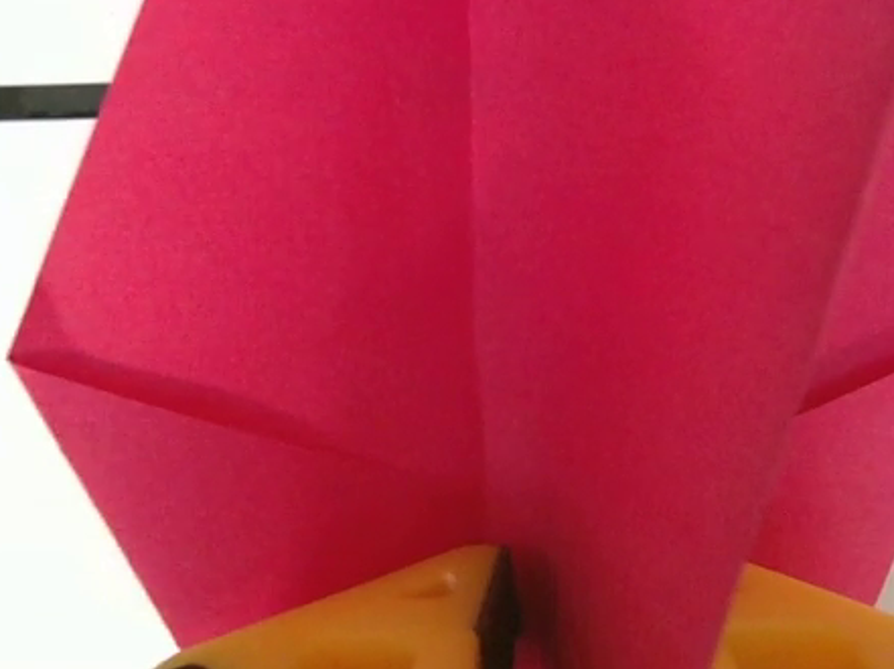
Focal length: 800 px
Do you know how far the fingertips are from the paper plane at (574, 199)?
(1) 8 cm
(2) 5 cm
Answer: 2
